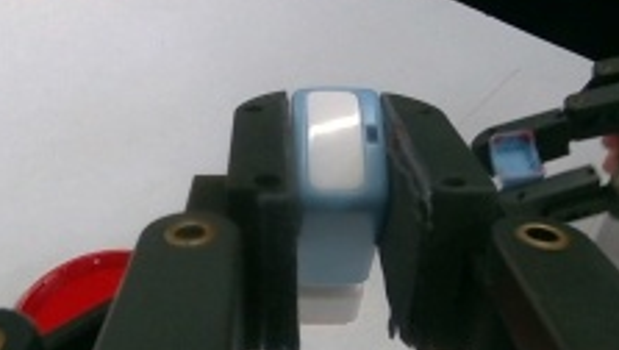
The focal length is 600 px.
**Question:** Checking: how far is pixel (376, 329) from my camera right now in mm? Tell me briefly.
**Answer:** Looks like 251 millimetres.

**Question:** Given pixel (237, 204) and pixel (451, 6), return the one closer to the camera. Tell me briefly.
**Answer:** Pixel (237, 204), it seems.

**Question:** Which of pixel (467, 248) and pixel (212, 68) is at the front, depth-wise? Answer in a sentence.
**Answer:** Pixel (467, 248) is the nearer one.

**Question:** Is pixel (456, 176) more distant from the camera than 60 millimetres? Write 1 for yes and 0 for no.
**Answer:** 1

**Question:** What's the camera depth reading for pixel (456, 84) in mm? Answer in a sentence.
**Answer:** Pixel (456, 84) sits about 413 millimetres away.

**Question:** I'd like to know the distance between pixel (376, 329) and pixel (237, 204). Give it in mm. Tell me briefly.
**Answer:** Estimated: 180 millimetres.

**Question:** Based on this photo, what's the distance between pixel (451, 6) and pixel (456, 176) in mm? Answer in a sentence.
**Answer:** The distance is about 445 millimetres.

